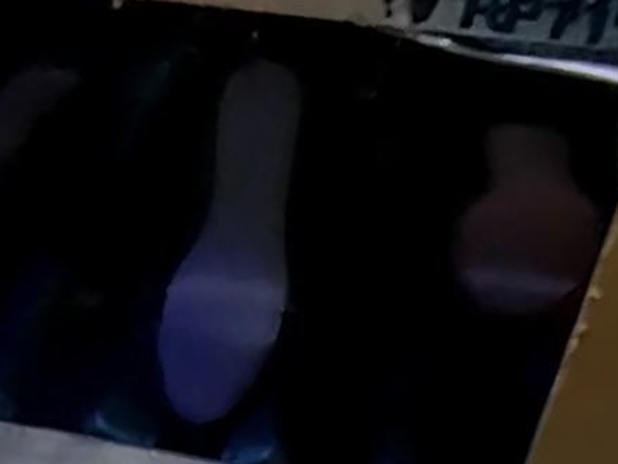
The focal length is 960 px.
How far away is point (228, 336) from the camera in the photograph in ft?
2.25

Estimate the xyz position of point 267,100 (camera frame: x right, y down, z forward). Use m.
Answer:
(-0.034, -0.102, 0.775)

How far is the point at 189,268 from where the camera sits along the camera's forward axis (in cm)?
71.7

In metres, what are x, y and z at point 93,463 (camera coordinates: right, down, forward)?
(-0.140, 0.149, 0.601)

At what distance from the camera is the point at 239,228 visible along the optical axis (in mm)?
731

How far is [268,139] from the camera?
29.94 inches

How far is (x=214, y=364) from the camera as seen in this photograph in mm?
678

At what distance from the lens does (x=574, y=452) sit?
44.9 cm

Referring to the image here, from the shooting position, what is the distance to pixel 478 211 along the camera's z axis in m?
0.68

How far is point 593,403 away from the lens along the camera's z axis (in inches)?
16.82

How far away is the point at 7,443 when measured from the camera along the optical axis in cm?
61.4

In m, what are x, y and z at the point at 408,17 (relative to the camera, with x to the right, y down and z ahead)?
(0.031, -0.066, 0.314)
